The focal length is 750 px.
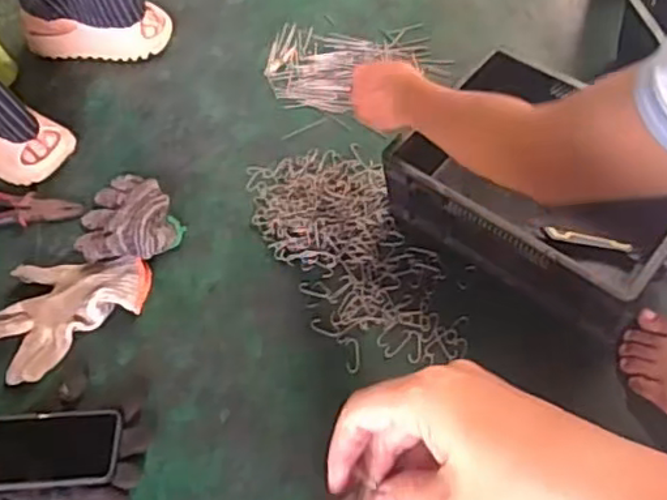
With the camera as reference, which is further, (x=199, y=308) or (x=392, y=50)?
(x=392, y=50)

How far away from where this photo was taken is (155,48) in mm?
1208

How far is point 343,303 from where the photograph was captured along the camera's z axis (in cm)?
92.6

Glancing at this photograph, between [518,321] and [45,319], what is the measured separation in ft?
1.886

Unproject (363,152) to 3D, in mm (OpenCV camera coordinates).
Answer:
(43, -140, 1061)

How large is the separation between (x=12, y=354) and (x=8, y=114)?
0.982ft

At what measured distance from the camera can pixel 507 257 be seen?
0.918 metres

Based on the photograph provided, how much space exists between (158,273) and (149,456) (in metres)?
0.246

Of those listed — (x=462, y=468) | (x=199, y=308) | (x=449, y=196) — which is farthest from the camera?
(x=199, y=308)

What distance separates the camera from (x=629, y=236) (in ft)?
2.899

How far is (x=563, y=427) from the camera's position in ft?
0.980

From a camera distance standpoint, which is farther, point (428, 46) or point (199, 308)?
point (428, 46)

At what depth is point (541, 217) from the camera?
93.1 centimetres

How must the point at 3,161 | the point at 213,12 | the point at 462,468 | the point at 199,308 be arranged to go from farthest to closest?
the point at 213,12
the point at 3,161
the point at 199,308
the point at 462,468

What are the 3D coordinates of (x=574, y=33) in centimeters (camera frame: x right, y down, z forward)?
(38.6, -34.7, 117.3)

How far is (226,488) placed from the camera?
0.820 meters

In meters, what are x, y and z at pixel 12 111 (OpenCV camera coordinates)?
(-0.404, -0.175, 0.955)

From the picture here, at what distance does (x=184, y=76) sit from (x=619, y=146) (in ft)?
2.670

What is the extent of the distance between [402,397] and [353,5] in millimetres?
1024

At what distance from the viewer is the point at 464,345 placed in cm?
87.7

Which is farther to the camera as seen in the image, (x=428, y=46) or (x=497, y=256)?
(x=428, y=46)

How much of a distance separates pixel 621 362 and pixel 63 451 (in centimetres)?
70.8

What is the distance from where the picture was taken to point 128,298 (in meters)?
0.939
